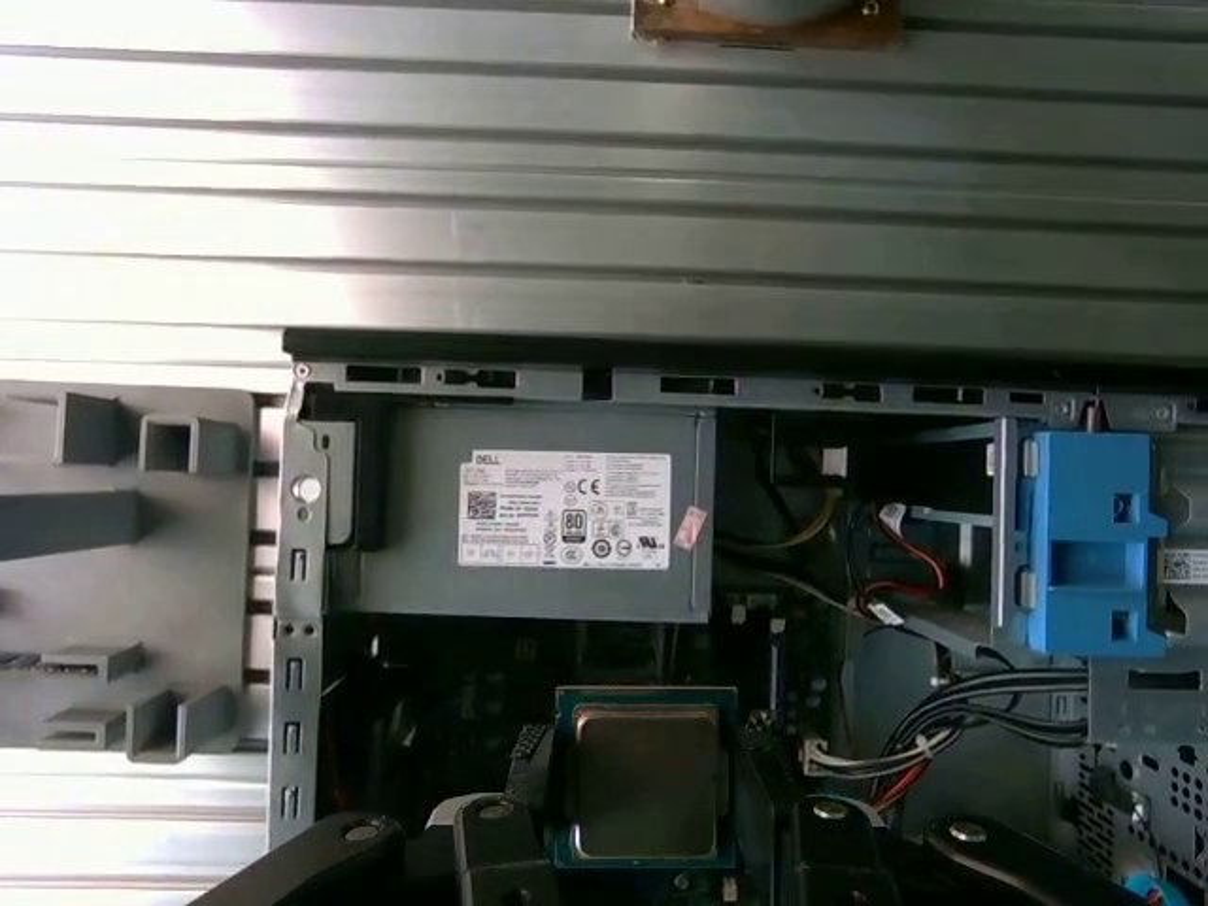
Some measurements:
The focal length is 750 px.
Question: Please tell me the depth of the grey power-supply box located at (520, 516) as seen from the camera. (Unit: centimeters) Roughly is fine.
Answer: 28 centimeters from the camera.

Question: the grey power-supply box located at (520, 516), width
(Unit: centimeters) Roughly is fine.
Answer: 8 centimeters, roughly.

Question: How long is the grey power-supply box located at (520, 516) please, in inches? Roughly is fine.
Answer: Somewhere around 5 inches.

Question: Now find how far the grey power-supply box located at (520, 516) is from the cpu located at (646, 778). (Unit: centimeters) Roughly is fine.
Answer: ~14 centimeters

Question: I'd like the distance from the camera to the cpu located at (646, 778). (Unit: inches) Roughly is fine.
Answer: Close to 6 inches.

